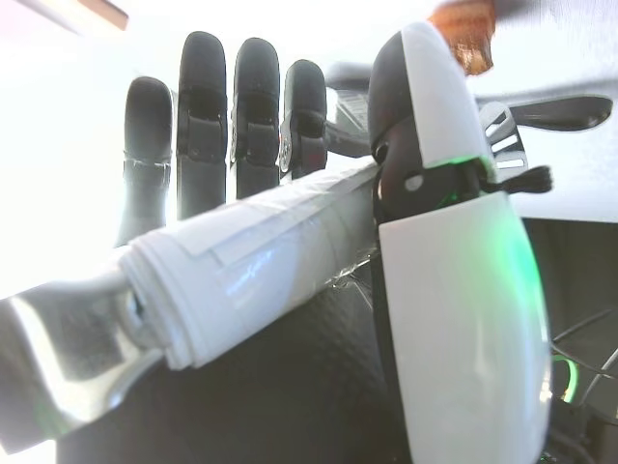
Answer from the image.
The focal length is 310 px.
1. Looking at this photo, what's the depth of the point at (x=596, y=108)?
[A] 199 mm
[B] 118 mm
[A]
2. The point at (x=596, y=108) to the point at (x=556, y=101), how far?
[A] 12 mm
[B] 25 mm
[B]
3. From where this photo was taken, how far away is the point at (x=556, y=101)?
[A] 117 mm
[B] 37 mm
[C] 210 mm
[D] 66 mm
[C]
